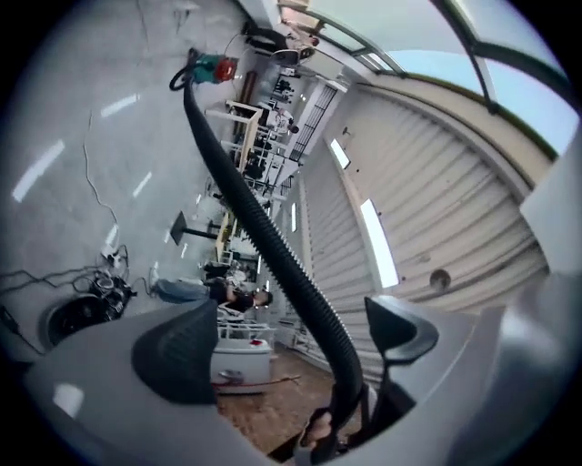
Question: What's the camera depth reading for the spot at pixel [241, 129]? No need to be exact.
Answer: Approximately 11 feet

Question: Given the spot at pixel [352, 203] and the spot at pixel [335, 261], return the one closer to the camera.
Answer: The spot at pixel [352, 203]

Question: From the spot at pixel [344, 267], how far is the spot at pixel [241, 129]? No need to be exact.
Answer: Approximately 15 feet

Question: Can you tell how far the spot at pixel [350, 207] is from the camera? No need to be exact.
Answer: Approximately 8 feet

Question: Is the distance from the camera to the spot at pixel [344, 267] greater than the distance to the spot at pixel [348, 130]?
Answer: No

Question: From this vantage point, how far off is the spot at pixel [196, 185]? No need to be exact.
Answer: Approximately 7 feet

